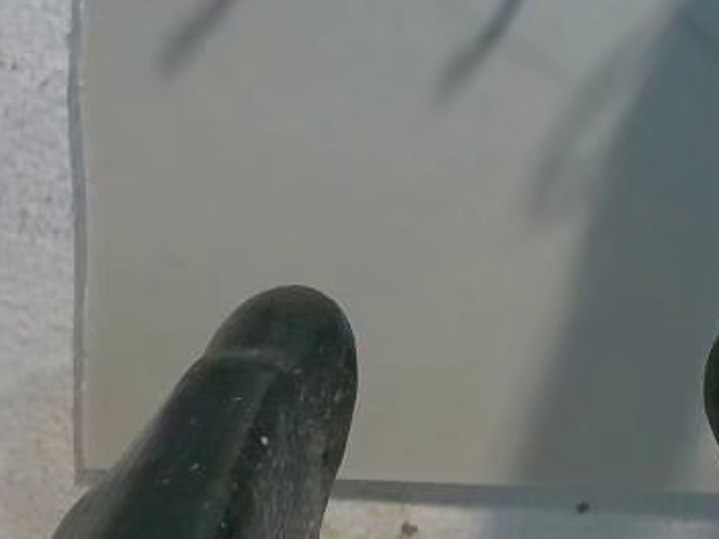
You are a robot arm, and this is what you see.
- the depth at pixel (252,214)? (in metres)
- 0.227 metres
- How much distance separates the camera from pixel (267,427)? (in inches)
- 2.8 inches
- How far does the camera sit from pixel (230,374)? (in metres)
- 0.078 metres
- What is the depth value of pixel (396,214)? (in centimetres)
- 22.5 centimetres
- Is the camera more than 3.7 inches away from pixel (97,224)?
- yes
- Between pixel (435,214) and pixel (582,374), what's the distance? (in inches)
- 2.6 inches
